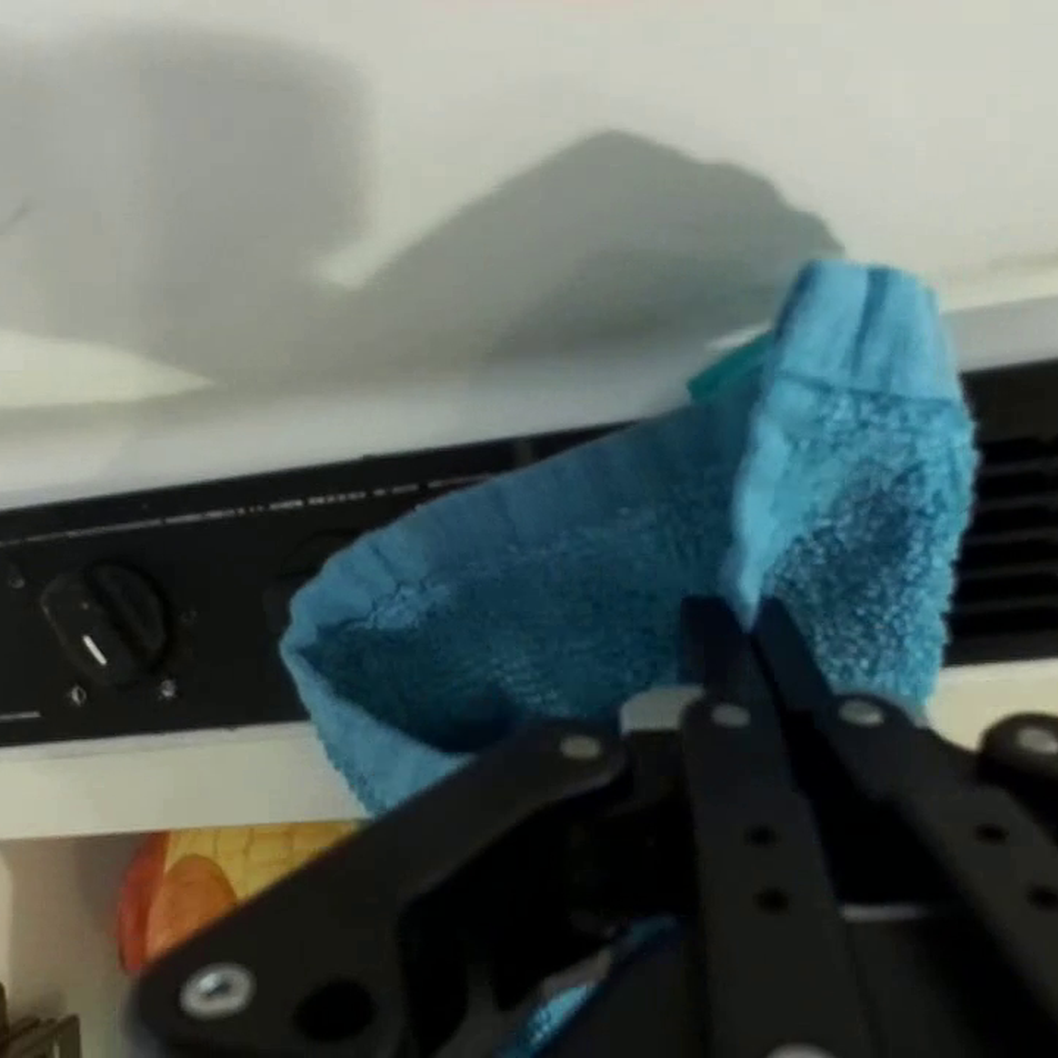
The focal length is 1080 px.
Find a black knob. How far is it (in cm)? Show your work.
Location: (105, 612)
Opposite edges: (83, 568), (138, 679)
Span in the image = √((138 − 83)² + (679 − 568)²) = 124 px
Physical span ≈ 2.5 cm
Distance = focal length × physical span / span in the image = 1080 × 2.5 / 124 = 21.8 cm
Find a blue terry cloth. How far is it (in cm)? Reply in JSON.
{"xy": [484, 619], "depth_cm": 18.7}
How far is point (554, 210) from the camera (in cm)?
15.9
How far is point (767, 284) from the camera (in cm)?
17.5
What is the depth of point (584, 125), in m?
0.144
